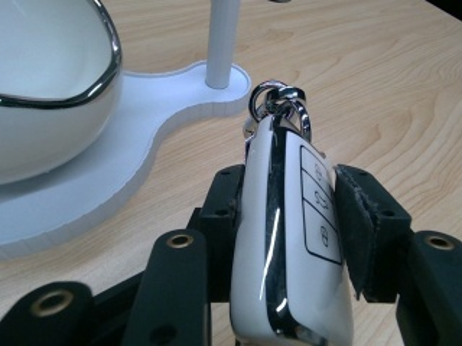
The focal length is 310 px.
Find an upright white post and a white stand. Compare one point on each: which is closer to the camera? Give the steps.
Upright white post: pixel (221, 39), depth: about 22.9 cm
White stand: pixel (98, 179), depth: about 18.9 cm
Comparison: 18.9 < 22.9
Answer: white stand
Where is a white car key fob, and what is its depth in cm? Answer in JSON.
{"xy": [289, 231], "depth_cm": 7.7}
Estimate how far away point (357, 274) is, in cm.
8.1
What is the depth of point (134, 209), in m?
0.195
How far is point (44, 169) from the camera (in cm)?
16.1
